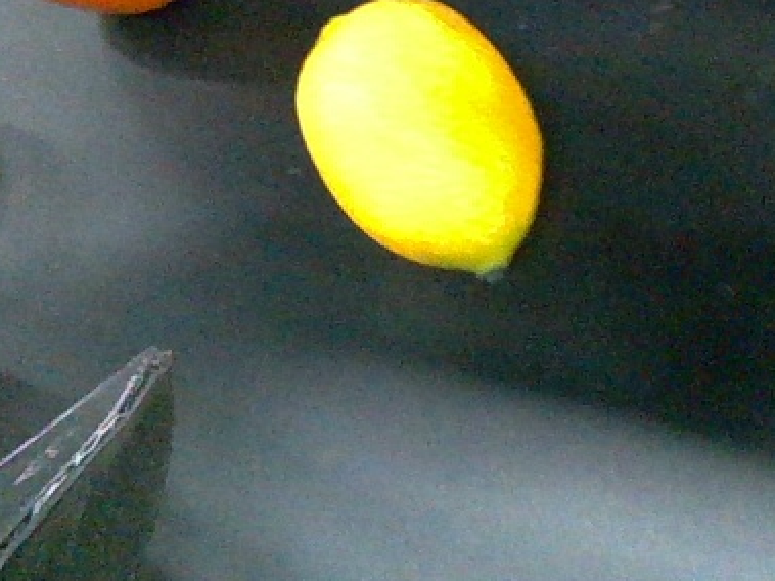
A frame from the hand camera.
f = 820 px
**What gripper opening do I need for the yellow lemon @ (420, 127)?**
Roughly 8.8 centimetres.

